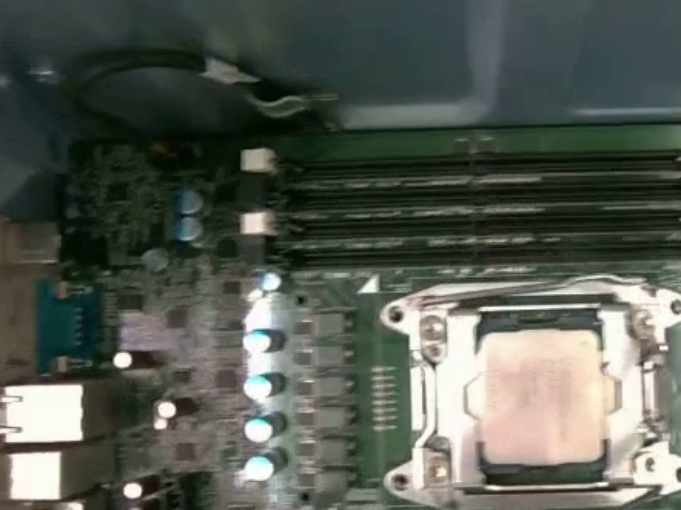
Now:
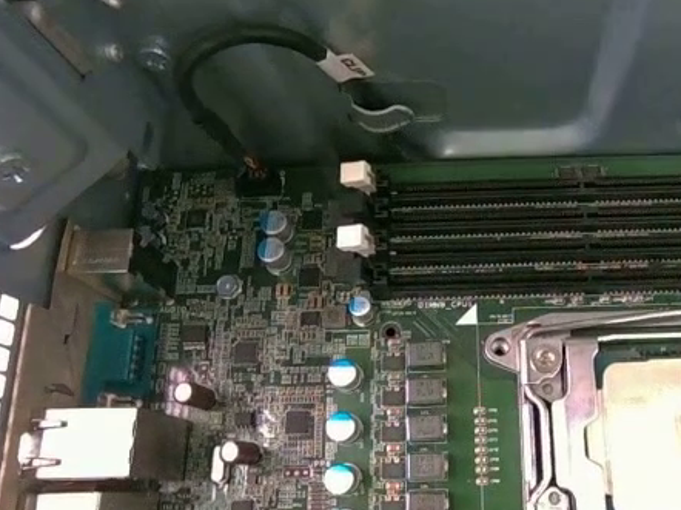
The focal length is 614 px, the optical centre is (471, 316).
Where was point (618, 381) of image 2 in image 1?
[494, 348]
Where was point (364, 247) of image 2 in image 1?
[267, 232]
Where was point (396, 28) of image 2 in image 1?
[270, 46]
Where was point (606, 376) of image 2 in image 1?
[484, 343]
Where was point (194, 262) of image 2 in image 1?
[123, 235]
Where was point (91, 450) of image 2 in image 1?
[47, 420]
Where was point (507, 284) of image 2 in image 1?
[404, 256]
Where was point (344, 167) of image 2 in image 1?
[245, 155]
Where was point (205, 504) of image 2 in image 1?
[154, 446]
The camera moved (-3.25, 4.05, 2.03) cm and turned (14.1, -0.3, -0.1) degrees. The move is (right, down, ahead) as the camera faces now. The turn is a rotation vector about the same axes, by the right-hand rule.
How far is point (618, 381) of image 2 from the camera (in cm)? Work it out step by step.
Match in image 1: (494, 348)
Lens distortion: small
Corrected for the turn = (494, 348) rotated by (-14.1, 0.3, 0.1) degrees = (498, 505)
Shift in y = 505 - 381 = 124 px
Pixels from centre = 505 - 316 = 189 px
Depth = (focal length * move down - pixels from centre * move ahead) / shift = (614 * 4.05 - 189 * 2.03) / 124 = (2486.7 - 383.67) / 124 = 2103.03 / 124 = 17.0 cm
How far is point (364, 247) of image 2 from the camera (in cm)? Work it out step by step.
Match in image 1: (267, 232)
Lens distortion: small
Corrected for the turn = (267, 232) rotated by (-14.1, 0.3, 0.1) degrees = (271, 384)
Shift in y = 384 - 247 = 137 px
Pixels from centre = 384 - 316 = 68 px
Depth = (focal length * move down - pixels from centre * move ahead) / shift = (614 * 4.05 - 68 * 2.03) / 137 = (2486.7 - 138.04) / 137 = 2348.66 / 137 = 17.1 cm
